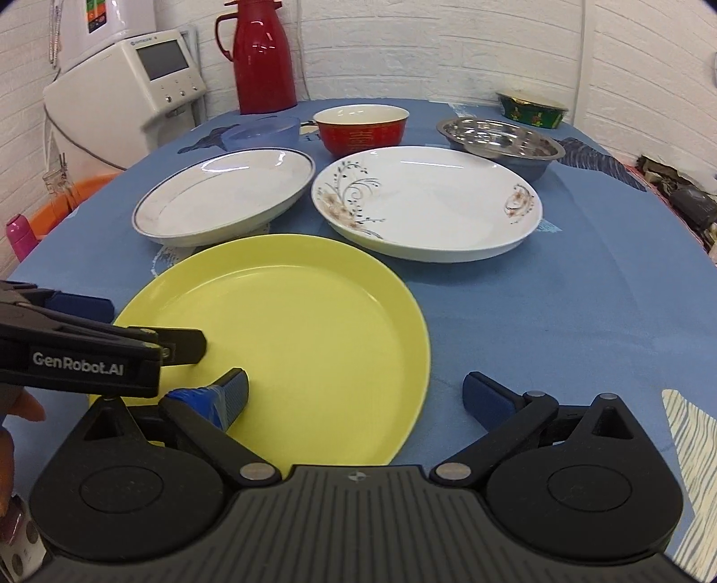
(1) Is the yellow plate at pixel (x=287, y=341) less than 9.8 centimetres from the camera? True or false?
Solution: false
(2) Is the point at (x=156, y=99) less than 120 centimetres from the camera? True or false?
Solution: true
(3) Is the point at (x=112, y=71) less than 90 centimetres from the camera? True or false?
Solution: true
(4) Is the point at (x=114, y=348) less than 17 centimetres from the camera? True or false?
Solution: true
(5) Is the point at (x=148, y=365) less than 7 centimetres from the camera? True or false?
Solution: false
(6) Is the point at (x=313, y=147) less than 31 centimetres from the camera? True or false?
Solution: false
